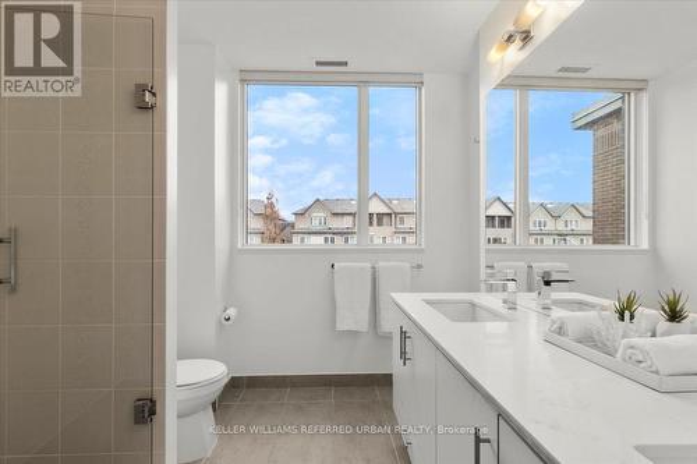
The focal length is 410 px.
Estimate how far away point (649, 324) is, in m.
1.080
